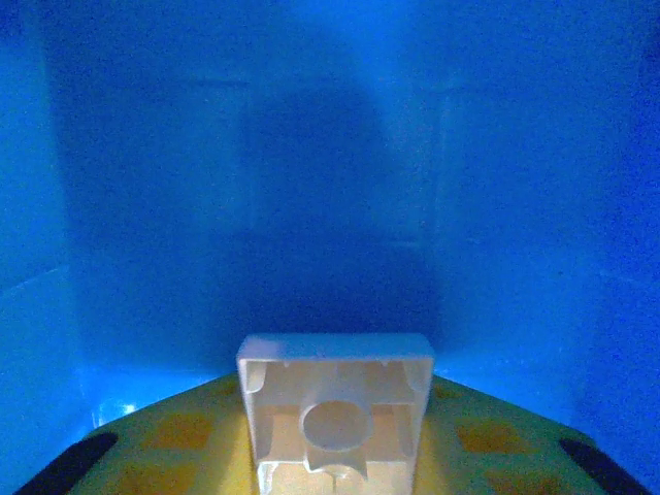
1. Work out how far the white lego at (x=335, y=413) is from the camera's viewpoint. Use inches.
3
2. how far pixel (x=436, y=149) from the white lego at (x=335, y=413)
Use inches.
2
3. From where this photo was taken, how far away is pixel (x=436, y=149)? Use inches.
3
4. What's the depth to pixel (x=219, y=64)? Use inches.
3
